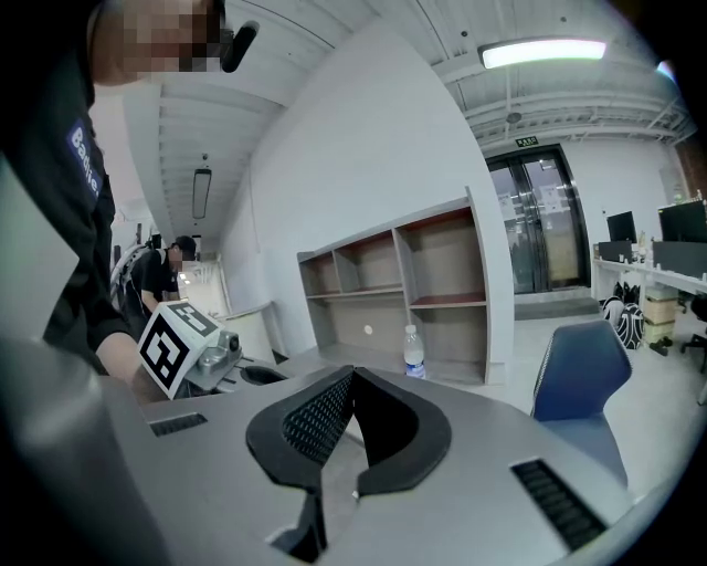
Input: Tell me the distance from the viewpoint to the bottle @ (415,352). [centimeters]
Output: 48.7 cm
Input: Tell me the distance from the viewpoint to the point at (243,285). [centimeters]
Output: 224.7 cm
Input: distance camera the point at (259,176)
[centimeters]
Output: 144.2 cm
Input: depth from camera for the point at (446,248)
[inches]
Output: 21.7 in
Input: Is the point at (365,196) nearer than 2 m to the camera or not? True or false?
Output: True
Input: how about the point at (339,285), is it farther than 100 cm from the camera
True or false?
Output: False
